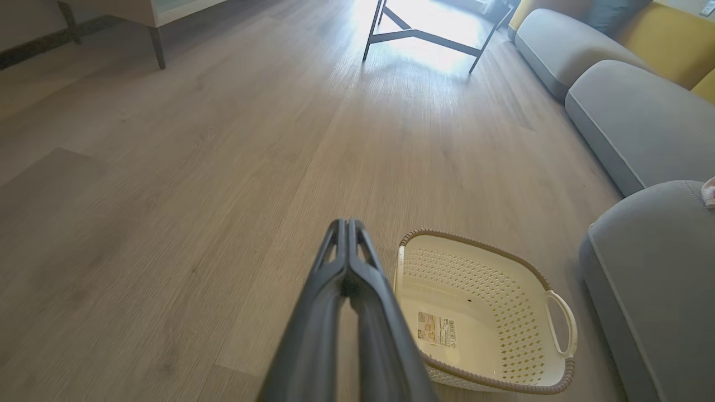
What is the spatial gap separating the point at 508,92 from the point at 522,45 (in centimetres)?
103.5

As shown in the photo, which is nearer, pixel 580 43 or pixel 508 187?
pixel 508 187

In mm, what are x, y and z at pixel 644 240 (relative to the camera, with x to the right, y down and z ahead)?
(607, 104, 541)

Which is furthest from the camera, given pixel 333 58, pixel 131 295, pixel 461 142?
pixel 333 58

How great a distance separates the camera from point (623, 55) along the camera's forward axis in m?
1.468

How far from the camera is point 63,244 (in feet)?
1.647

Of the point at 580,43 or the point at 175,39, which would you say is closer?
the point at 175,39

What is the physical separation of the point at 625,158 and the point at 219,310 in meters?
1.493

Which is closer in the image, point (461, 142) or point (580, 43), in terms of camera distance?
point (461, 142)

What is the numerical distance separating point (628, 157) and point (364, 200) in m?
1.119

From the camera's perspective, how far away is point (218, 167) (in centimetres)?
71.5

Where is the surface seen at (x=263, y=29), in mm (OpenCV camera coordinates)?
(-458, -821, 1367)

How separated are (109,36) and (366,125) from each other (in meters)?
1.076

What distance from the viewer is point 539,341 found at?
46.2cm

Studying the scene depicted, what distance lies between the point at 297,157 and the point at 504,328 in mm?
659

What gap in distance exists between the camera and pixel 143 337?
1.394ft

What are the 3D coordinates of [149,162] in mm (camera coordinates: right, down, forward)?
(-515, -73, 676)

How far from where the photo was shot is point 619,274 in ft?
1.865

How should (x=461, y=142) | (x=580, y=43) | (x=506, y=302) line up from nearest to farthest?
(x=506, y=302)
(x=461, y=142)
(x=580, y=43)

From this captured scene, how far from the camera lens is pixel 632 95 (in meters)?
1.116

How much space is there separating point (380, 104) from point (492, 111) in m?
0.606

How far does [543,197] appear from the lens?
94.4cm

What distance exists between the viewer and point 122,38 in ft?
3.382
